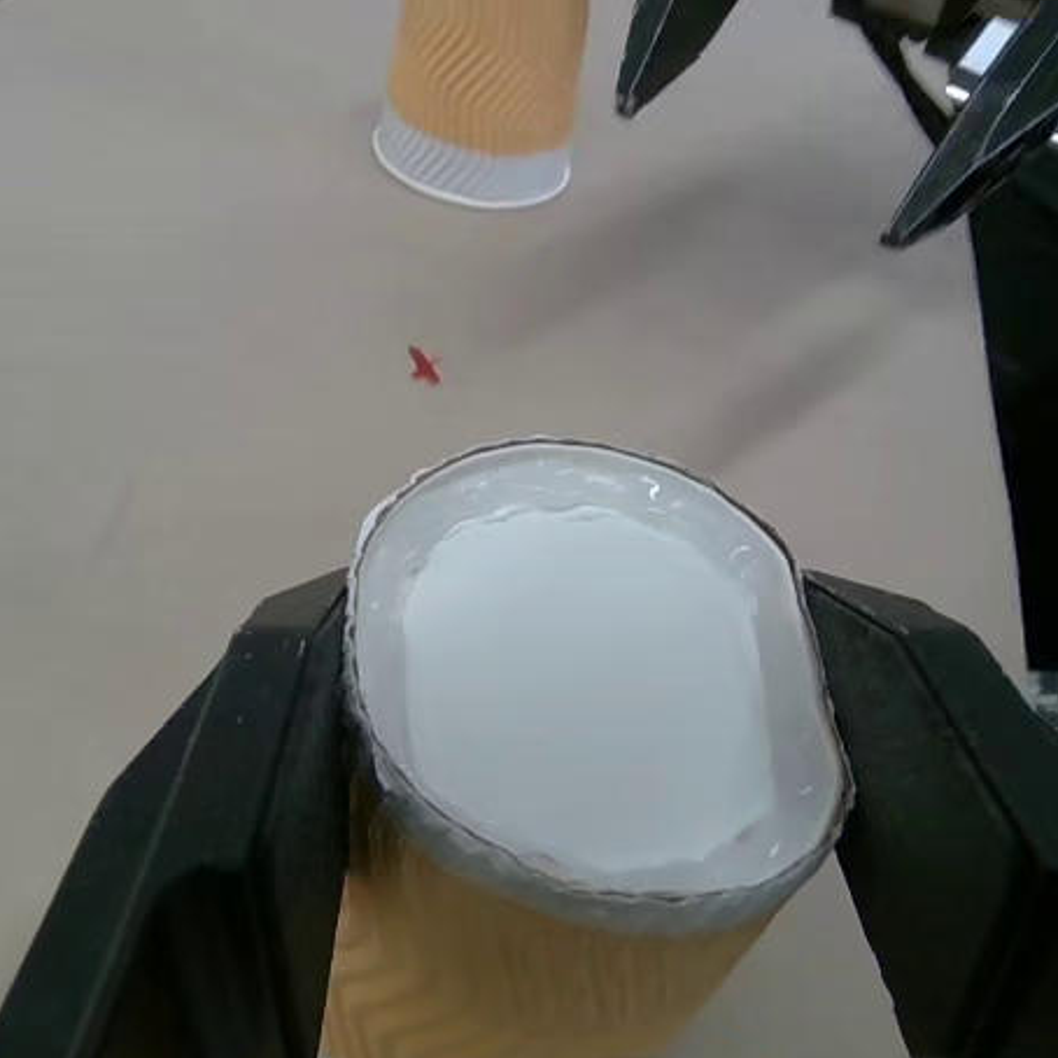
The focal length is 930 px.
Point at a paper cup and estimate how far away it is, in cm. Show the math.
Location: (604, 784)
Edge pixels: (365, 756), (849, 782)
Size in the image = √((849 − 365)² + (782 − 756)²) = 485 px
Actual size ≈ 4.3 cm
Distance from the camera = focal length × actual size / size in the image = 930 × 4.3 / 485 = 8.2 cm
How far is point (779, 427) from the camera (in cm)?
26.0
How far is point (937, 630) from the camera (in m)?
0.078
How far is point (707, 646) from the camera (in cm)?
9.3
